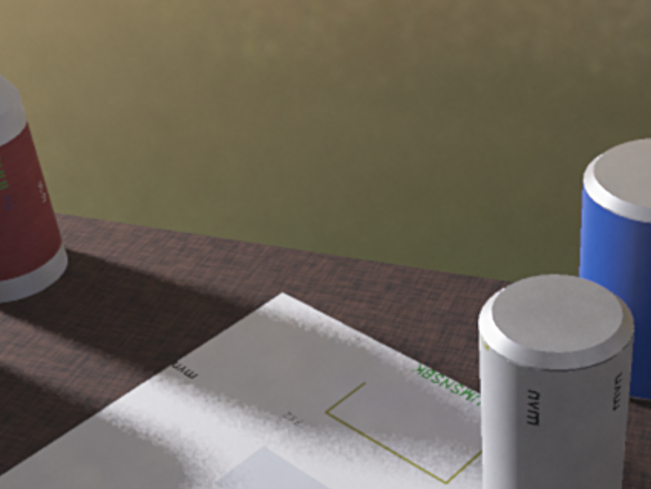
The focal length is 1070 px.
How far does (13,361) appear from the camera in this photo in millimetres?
603

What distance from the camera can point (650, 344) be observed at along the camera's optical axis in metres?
0.497

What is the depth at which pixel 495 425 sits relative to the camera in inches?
15.03

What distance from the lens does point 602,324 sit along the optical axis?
14.25 inches

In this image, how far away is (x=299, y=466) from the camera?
508 millimetres

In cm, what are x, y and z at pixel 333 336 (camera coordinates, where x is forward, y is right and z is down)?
(59.1, 0.4, 5.1)

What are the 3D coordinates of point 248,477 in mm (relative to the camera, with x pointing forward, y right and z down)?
(506, -36, 110)

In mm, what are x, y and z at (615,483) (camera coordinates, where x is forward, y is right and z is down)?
(392, 107, 88)

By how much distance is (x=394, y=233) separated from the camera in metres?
0.920

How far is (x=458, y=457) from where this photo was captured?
0.502 metres

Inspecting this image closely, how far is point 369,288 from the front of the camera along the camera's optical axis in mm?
625

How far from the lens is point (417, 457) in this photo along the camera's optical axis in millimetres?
505
